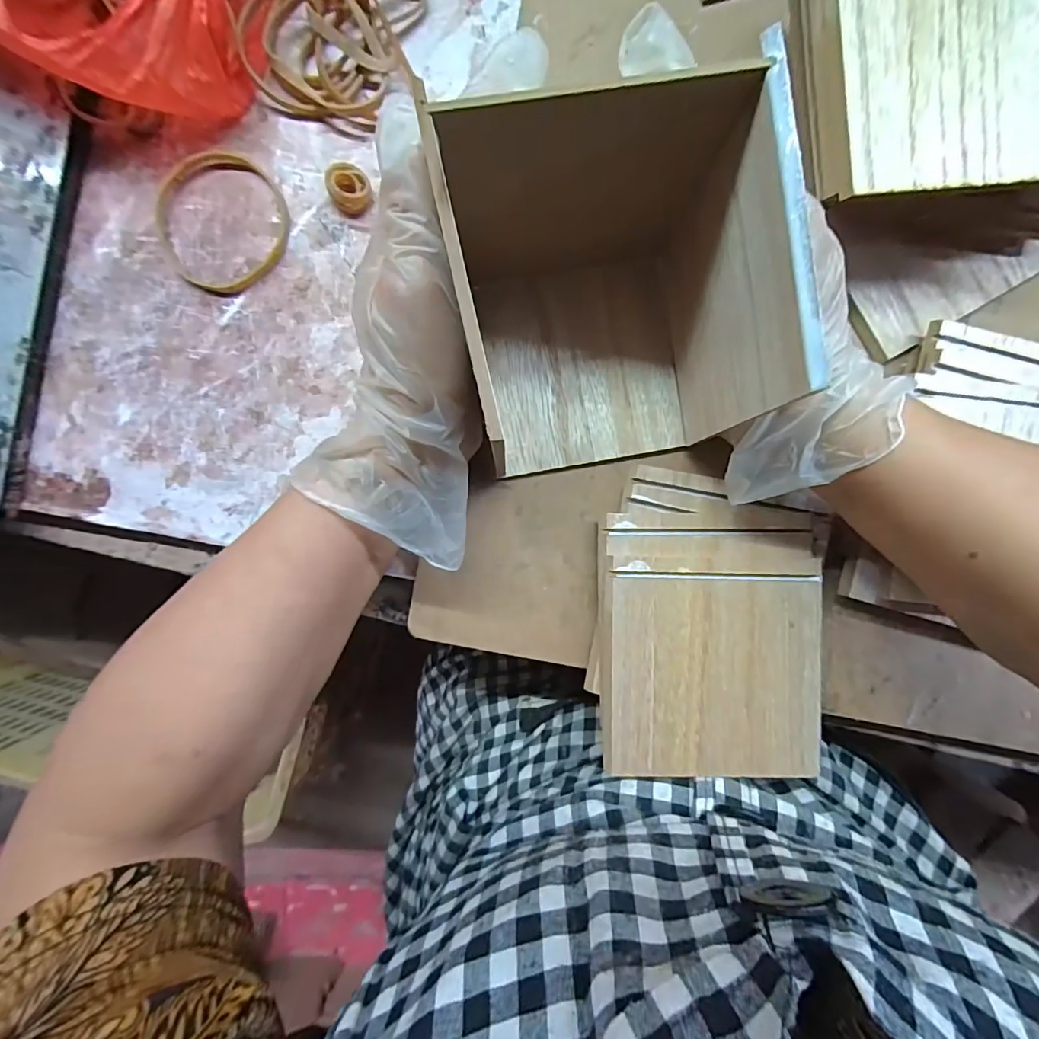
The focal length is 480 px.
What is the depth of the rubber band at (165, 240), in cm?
24.6
